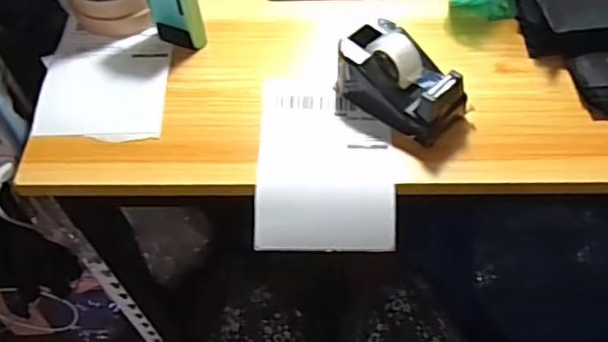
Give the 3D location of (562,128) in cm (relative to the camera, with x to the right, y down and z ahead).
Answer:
(20.0, -3.3, 45.0)

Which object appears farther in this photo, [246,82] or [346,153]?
[246,82]

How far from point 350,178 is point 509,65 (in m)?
0.176

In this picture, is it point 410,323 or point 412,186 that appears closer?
point 412,186

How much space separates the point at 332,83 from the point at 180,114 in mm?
125

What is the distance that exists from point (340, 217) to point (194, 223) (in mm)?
246

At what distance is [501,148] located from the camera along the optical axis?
1.445 feet

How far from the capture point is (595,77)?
456mm

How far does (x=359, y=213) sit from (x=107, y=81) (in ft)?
0.782

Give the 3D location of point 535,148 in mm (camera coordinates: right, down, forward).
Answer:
(175, -17, 439)

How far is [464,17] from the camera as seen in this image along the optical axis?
51.8cm

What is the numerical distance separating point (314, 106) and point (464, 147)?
12.2 cm

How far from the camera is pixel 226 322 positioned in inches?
22.61

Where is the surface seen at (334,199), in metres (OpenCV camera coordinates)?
(0.022, 0.020, 0.417)

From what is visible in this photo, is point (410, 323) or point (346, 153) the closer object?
point (346, 153)

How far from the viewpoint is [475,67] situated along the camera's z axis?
0.487 meters

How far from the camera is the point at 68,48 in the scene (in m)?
0.516

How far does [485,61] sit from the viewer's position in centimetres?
49.0

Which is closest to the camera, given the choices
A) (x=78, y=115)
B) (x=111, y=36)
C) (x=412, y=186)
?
(x=412, y=186)

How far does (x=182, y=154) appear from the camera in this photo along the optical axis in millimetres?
454

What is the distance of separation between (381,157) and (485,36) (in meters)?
0.160

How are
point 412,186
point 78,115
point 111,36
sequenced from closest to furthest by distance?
point 412,186, point 78,115, point 111,36

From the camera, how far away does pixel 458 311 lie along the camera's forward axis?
674mm
